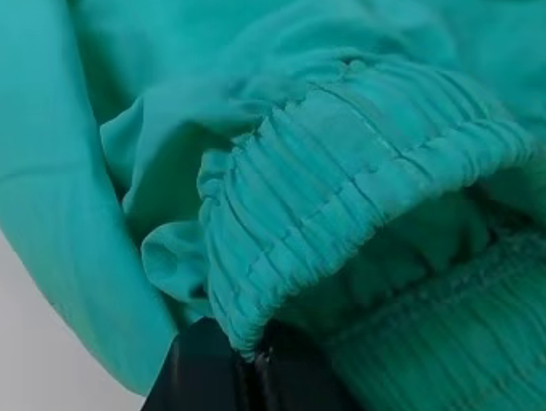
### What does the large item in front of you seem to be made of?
It seems to be made of thin, soft woven fabric.

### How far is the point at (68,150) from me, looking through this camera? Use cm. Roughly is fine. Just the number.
13

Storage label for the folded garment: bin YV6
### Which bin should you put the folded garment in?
The folded garment should go in bin YV6.

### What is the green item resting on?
It is lying on a plain pale grey surface.

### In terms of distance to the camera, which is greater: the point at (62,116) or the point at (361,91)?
point at (62,116)

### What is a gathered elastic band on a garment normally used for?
It is normally used to hold the garment snugly against the body while still letting it stretch.

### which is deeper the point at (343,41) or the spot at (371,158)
point at (343,41)

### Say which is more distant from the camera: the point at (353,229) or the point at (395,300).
point at (395,300)

